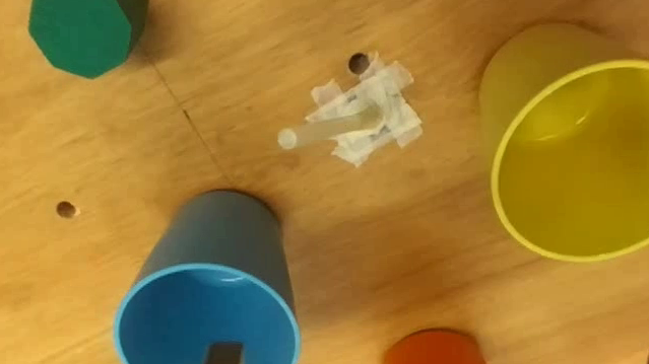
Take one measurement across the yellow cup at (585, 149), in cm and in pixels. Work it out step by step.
Real span: about 7.7 cm
Opposite edges: (538, 253), (630, 53)
Span in pixels = sqrt((630 - 538)^2 + (253 - 53)^2) = 220 px
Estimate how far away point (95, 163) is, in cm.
35.6
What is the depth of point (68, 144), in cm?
35.1
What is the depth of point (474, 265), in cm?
38.6
